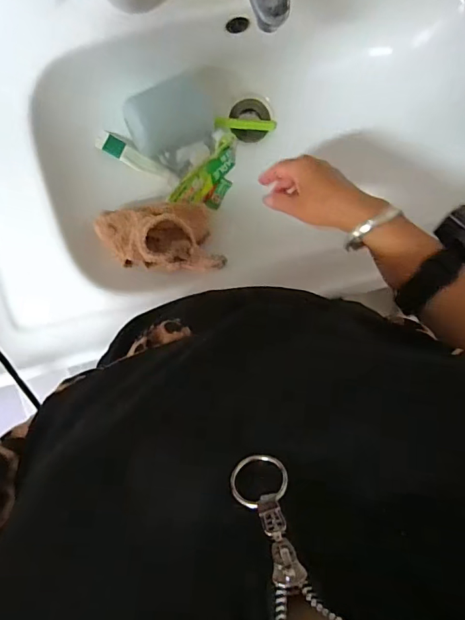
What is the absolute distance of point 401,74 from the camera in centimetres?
55.9

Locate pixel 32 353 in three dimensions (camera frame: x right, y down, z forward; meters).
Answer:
(-0.231, 0.051, 0.514)

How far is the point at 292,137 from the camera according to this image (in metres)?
0.637

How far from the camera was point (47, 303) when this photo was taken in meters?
0.539

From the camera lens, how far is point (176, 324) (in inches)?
15.10

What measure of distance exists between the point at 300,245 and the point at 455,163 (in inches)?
8.81

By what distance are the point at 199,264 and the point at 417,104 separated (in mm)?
343

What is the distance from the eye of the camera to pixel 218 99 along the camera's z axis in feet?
2.083

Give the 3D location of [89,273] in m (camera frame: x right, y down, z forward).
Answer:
(-0.178, -0.046, 0.551)

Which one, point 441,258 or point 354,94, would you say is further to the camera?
point 354,94

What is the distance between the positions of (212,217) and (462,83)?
0.345 metres

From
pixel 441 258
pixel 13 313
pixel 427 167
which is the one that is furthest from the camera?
pixel 427 167

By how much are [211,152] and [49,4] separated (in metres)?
0.245

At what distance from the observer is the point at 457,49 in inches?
20.79

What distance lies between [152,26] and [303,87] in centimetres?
21.1

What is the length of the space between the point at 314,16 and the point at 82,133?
1.090 feet

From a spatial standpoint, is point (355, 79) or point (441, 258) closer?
point (441, 258)

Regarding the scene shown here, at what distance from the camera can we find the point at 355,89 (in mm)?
589

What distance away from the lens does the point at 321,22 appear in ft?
1.867

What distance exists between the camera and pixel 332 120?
614 mm

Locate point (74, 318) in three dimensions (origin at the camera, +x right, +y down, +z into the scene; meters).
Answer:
(-0.194, 0.011, 0.545)

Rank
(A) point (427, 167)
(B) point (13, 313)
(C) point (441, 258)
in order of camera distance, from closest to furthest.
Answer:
(C) point (441, 258) < (B) point (13, 313) < (A) point (427, 167)

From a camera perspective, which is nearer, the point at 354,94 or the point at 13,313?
the point at 13,313
